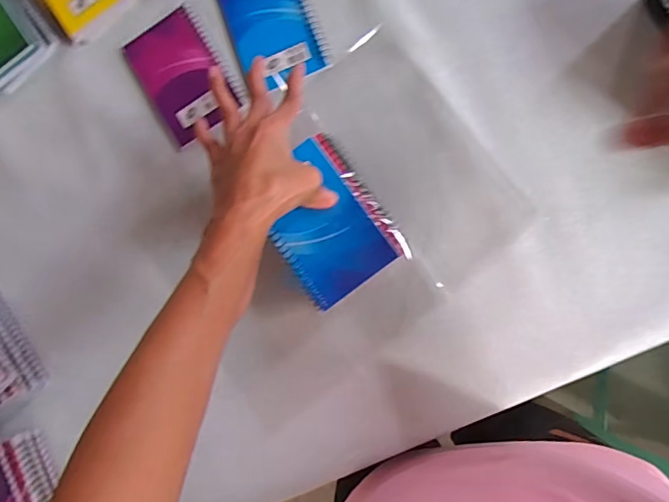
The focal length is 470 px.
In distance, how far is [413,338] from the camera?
1.471 ft

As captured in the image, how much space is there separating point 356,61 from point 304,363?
304 mm

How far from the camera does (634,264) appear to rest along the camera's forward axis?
1.376 feet

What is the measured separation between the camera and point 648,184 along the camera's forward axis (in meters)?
0.419

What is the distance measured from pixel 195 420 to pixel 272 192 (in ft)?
0.514

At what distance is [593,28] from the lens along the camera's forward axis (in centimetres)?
43.0

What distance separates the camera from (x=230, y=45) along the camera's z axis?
0.482 metres

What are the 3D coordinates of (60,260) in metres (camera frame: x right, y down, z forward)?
(-0.299, 0.010, 0.512)

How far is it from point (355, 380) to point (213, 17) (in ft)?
1.316

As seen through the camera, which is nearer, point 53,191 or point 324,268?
point 324,268

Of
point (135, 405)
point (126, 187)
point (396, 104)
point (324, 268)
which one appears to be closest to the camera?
point (135, 405)

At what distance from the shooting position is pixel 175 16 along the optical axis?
1.626 feet

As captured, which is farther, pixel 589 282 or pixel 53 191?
pixel 53 191

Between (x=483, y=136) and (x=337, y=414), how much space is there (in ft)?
0.993

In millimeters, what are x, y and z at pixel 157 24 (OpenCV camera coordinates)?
(-188, -241, 497)

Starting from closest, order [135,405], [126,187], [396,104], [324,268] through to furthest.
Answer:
[135,405]
[324,268]
[396,104]
[126,187]

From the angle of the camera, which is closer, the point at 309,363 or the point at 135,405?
the point at 135,405

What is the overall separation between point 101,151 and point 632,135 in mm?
489

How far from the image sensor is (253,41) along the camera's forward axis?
47.1cm

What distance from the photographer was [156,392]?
0.262 meters

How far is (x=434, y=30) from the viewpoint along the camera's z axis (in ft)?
1.493

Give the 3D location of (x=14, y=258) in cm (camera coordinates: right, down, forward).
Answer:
(-34.7, 0.8, 51.0)

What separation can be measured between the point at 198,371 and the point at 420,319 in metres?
0.232
